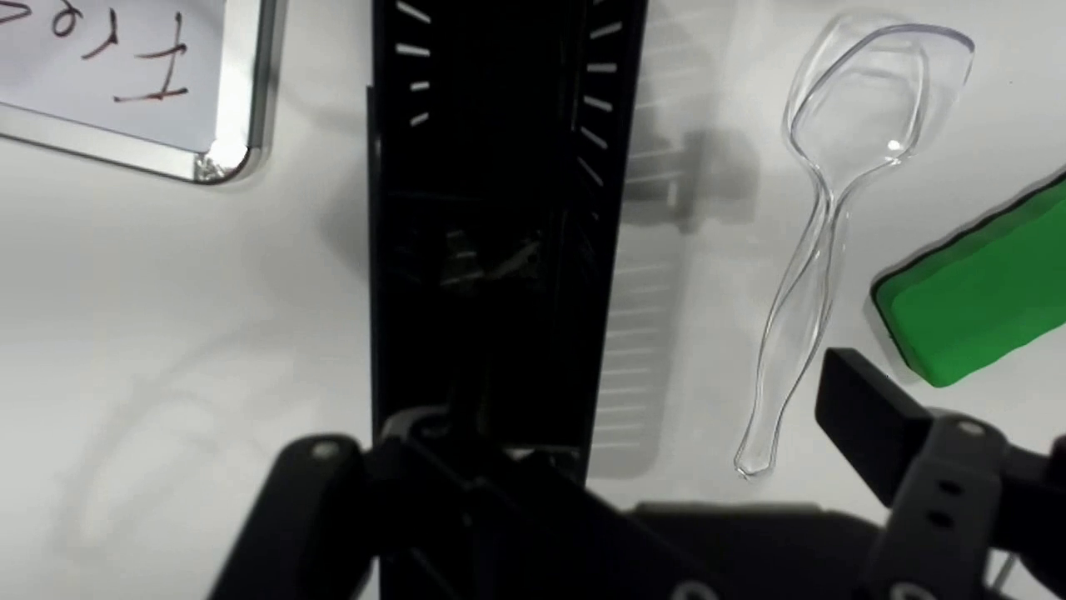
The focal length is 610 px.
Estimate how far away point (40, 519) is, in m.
0.313
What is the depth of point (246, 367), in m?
0.285
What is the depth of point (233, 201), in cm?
25.9
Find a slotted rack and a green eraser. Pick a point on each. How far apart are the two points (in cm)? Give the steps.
Slotted rack: at (501, 94), depth ≈ 23.3 cm
Green eraser: at (971, 301), depth ≈ 26.1 cm
Offset across the image ≈ 21.4 cm
Depth offset = 26.1 − 23.3 = 2.8 cm
Total distance = √(offset across the image² + depth offset²) = √(21.4² + 2.8²) = 21.6 cm
